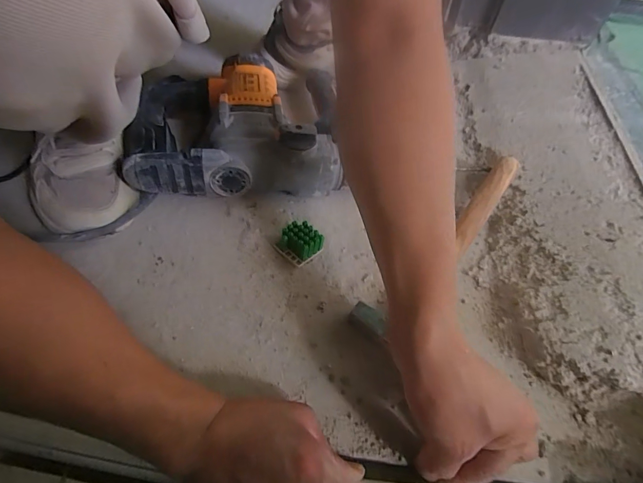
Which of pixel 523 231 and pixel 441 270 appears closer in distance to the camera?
pixel 441 270

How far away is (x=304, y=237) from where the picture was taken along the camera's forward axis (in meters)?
0.40

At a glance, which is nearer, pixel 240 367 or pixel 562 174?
pixel 240 367

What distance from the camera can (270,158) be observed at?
0.41 metres

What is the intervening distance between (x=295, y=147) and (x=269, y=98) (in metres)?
0.11

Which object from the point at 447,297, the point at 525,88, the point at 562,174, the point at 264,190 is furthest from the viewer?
the point at 525,88

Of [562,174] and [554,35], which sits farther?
[554,35]

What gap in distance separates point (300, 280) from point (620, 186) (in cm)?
39.7

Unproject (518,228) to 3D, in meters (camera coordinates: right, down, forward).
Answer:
(0.229, -0.015, 0.449)

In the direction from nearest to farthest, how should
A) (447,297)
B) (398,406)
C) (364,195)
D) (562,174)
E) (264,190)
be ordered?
(447,297) → (364,195) → (398,406) → (264,190) → (562,174)

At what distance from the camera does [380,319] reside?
1.157 ft

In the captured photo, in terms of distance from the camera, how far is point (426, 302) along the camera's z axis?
0.873 feet

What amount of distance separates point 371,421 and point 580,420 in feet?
0.60

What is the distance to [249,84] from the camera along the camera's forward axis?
1.583ft

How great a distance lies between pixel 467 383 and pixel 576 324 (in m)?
0.18

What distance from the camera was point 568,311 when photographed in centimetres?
37.0

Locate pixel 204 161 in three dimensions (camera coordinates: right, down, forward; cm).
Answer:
(-12.8, -8.7, 39.4)

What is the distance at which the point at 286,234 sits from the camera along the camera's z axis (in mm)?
401

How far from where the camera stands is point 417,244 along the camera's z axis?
0.903 feet

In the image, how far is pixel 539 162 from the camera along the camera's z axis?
503 millimetres

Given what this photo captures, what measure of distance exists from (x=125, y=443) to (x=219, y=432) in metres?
0.06

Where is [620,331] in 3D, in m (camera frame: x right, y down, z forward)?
(0.267, 0.081, 0.349)

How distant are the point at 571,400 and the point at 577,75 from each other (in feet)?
1.72
